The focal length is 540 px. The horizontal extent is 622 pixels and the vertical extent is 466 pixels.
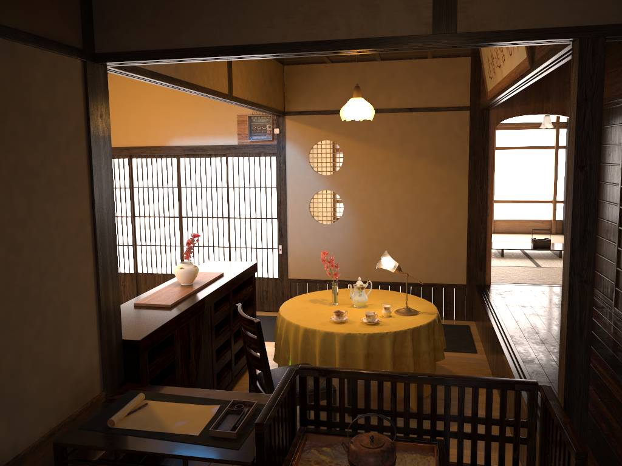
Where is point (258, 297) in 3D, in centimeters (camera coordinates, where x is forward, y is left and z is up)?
(684, 67, -102)

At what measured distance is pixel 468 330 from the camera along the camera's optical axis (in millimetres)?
5975

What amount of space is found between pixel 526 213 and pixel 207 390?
12.9 meters

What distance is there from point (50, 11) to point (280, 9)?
3.35ft

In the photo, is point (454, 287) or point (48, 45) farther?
point (454, 287)

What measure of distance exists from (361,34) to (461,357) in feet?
12.3

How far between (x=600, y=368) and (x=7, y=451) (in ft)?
12.0

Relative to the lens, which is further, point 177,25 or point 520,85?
point 520,85

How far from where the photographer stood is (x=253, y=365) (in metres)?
3.52

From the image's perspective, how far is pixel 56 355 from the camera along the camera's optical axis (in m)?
2.46

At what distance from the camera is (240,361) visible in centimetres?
469

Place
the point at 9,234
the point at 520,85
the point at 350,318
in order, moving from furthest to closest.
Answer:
1. the point at 350,318
2. the point at 520,85
3. the point at 9,234

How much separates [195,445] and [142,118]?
5.39 meters

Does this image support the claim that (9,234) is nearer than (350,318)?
Yes

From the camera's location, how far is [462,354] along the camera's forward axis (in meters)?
5.30

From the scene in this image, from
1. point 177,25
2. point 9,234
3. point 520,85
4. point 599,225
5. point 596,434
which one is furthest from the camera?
point 599,225

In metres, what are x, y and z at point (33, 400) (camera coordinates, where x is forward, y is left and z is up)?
(2.31, 1.19, -0.79)

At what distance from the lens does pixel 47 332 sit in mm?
2395

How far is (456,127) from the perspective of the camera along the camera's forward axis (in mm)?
6112

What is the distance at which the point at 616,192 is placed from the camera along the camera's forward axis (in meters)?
5.25

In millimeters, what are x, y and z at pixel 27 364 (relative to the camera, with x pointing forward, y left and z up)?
(2273, 1196, -621)

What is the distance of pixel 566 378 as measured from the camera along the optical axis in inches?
95.4

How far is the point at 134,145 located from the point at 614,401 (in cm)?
586
